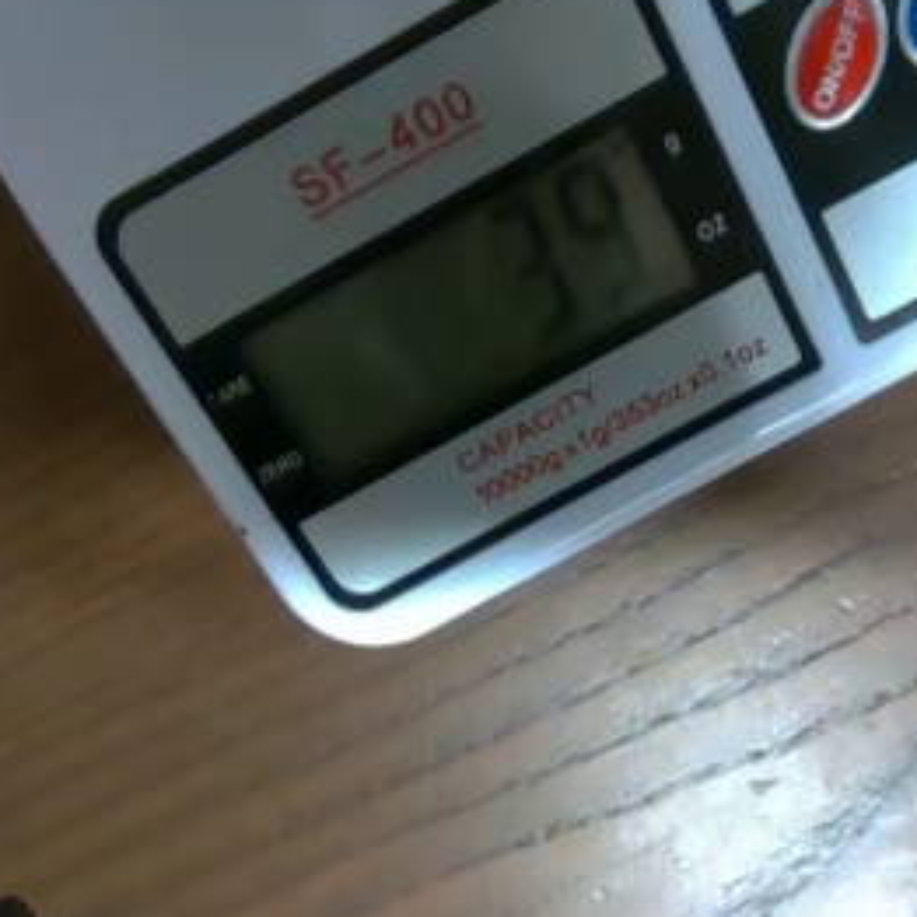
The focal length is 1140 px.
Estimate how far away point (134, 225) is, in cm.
12.8
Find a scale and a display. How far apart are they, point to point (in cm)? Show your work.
Scale: pixel (509, 218), depth ~ 13.2 cm
Display: pixel (421, 337), depth ~ 13.5 cm
Gap in the image plane ~ 1.7 cm
Depth gap = 13.5 - 13.2 = 0.3 cm
Distance = sqrt(gap in the image plane**2 + depth gap**2) = sqrt(1.7**2 + 0.3**2) = 1.7 cm
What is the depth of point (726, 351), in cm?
13.9
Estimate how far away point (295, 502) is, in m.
0.140
